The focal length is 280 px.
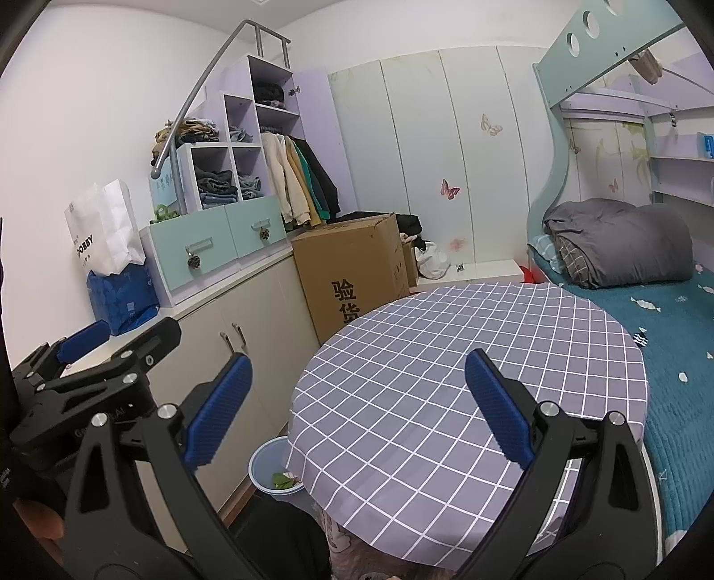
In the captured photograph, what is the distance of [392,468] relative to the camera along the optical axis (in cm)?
23.9

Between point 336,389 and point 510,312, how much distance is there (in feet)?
1.170

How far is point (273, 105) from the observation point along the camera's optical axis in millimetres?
1496

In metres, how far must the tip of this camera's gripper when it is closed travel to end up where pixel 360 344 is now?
0.387

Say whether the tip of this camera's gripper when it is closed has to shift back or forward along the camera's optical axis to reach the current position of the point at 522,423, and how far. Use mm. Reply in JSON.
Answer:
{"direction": "back", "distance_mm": 66}

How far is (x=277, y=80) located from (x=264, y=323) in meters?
1.665

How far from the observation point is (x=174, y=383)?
0.664 meters

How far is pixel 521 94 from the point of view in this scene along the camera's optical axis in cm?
123.8

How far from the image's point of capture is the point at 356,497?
0.209m

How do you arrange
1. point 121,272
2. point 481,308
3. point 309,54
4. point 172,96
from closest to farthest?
1. point 481,308
2. point 121,272
3. point 172,96
4. point 309,54

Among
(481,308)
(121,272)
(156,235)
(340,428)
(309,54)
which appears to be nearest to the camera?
(340,428)

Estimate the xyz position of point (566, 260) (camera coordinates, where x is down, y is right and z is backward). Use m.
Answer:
(-0.071, 0.965, -1.012)

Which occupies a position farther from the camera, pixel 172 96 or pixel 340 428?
pixel 172 96

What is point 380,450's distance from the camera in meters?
0.266

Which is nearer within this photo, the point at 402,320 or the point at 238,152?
the point at 402,320

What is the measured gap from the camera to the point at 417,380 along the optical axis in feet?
1.225

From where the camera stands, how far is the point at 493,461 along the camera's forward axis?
0.691 feet

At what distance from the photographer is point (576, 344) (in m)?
0.324

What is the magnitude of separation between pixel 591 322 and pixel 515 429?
464 millimetres

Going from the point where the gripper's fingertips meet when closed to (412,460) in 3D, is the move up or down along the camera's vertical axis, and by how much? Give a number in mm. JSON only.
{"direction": "down", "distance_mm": 160}

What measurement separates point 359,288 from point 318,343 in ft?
1.484

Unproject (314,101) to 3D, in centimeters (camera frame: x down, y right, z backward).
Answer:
(-120.2, -30.3, -161.6)

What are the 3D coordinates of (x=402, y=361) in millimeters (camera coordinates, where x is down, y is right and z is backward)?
(138, 72, -427)

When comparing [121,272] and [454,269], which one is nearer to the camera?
[121,272]

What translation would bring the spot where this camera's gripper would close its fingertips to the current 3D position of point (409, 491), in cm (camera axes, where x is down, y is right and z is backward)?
(17.4, 4.9, -7.6)

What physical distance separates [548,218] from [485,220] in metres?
0.426

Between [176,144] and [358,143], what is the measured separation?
118.8cm
